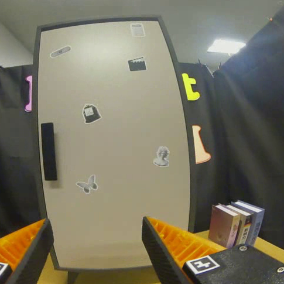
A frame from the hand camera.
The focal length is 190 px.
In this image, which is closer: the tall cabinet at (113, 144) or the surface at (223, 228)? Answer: tall cabinet at (113, 144)
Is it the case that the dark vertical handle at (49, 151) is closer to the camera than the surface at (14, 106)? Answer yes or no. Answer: yes
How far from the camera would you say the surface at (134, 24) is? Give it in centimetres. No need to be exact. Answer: 44
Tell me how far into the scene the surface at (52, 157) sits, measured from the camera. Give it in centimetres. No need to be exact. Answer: 37
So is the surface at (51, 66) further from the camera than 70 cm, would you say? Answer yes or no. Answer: no
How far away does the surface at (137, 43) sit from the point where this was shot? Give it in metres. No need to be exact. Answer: 0.44
